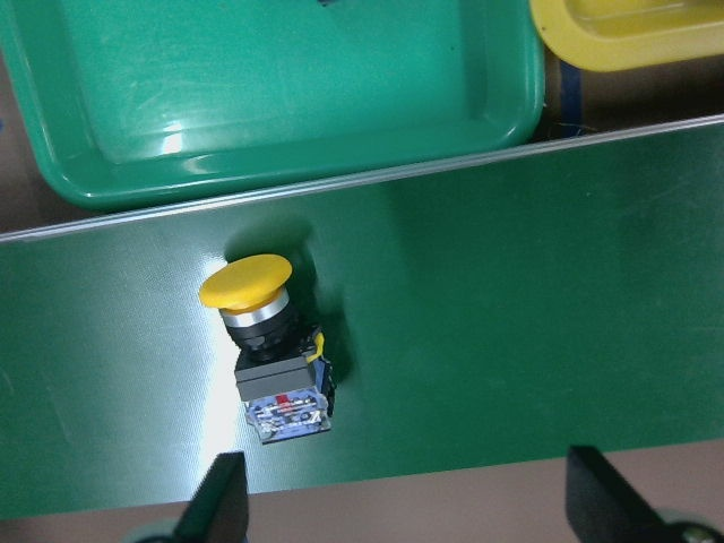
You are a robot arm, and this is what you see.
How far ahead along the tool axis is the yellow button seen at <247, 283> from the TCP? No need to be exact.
Roughly 5 centimeters ahead of the tips.
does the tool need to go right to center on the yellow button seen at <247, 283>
Nope
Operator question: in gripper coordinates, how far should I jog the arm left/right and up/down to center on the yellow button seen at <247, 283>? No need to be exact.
It's 6 centimeters to the left and 5 centimeters up in the gripper's frame.
